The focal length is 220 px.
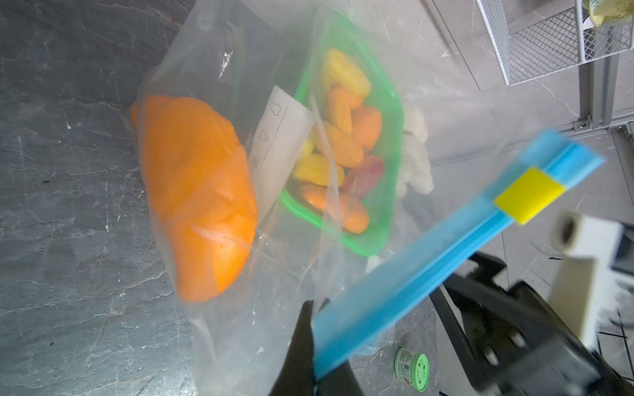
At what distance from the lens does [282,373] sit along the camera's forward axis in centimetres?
6.2

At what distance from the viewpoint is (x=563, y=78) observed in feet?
1.637

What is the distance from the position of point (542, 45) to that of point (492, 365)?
472 millimetres

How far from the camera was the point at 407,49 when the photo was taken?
1.561 ft

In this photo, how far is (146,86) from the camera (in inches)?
10.72

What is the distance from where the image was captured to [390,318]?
0.240 ft

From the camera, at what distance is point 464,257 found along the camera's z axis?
8.3cm

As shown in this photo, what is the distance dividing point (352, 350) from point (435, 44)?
1.844ft

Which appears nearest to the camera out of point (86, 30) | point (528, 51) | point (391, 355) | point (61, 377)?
point (61, 377)

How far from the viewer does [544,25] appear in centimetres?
37.0

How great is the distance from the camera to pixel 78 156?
0.229 metres

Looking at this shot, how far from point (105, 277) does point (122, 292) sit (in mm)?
23

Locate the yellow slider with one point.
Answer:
(528,195)

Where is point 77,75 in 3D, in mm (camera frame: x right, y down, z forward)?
(-256, -113, 236)

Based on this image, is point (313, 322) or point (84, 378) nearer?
point (313, 322)

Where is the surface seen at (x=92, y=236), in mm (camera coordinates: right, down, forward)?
(-230, 45, 228)

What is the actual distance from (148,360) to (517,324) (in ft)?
1.125

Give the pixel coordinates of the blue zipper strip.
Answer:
(411, 280)

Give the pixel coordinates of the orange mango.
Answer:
(198, 195)

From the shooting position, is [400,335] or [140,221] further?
[400,335]

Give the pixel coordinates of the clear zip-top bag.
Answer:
[291,274]
